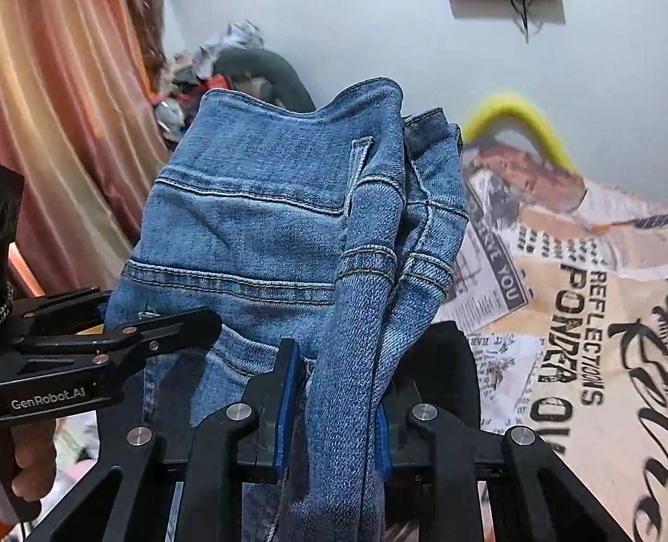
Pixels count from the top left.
Q: Checking: how far is the spot at column 123, row 222 from my camera right now?
A: 131.5 centimeters
B: 79.6 centimeters
A: A
Q: By what amount is the spot at column 547, row 118 deeper than the spot at column 274, row 259?
A: 17.2 centimeters
B: 36.3 centimeters
C: 161.5 centimeters
D: 76.5 centimeters
A: D
Q: The spot at column 170, row 143 or the spot at column 275, row 388: which one is farther away from the camera?
A: the spot at column 275, row 388
B: the spot at column 170, row 143
A: B
Q: In three-dimensional space, how far apart are the spot at column 170, row 143 and the spot at column 574, row 460?
A: 284.9 centimeters
B: 470.4 centimeters
C: 104.5 centimeters
D: 172.6 centimeters
A: D
Q: Of the spot at column 574, row 460 and the spot at column 79, row 77, which one is farther from the camera?
A: the spot at column 79, row 77
B: the spot at column 574, row 460
A: A
